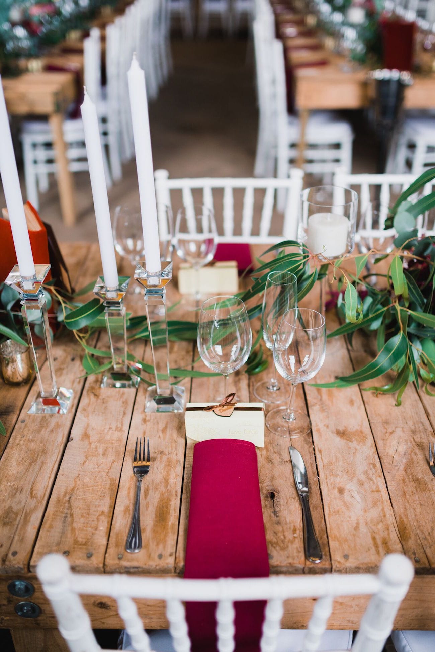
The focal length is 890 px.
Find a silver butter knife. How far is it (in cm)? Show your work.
Location: (307, 513)
Endpoints: (292, 446), (316, 563)
Size in pixels = √((316 - 292)² + (563 - 446)²) = 119 px
Actual size ≈ 14.8 cm
Depth = focal length · actual size / size in pixels = 890 · 14.8 / 119 = 110.7 cm
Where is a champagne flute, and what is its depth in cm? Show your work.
Location: (270, 323)
Endpoints: (268, 401), (280, 271)
Size in pixels = √((280 - 268)² + (401 - 271)²) = 131 px
Actual size ≈ 18.2 cm
Depth = focal length · actual size / size in pixels = 890 · 18.2 / 131 = 123.6 cm
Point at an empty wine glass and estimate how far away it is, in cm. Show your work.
Location: (297, 365)
Endpoints: (285, 435), (305, 308)
Size in pixels = √((305 - 285)² + (435 - 308)²) = 129 px
Actual size ≈ 17.0 cm
Depth = focal length · actual size / size in pixels = 890 · 17.0 / 129 = 117.3 cm
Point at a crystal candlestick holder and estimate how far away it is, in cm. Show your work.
Location: (39, 315)
Endpoints: (16, 264), (53, 413)
Size in pixels = √((53 - 16)² + (413 - 264)²) = 154 px
Actual size ≈ 21.3 cm
Depth = focal length · actual size / size in pixels = 890 · 21.3 / 154 = 123.1 cm
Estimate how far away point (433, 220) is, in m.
1.526
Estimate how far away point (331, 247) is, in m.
1.384
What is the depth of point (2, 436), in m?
1.221
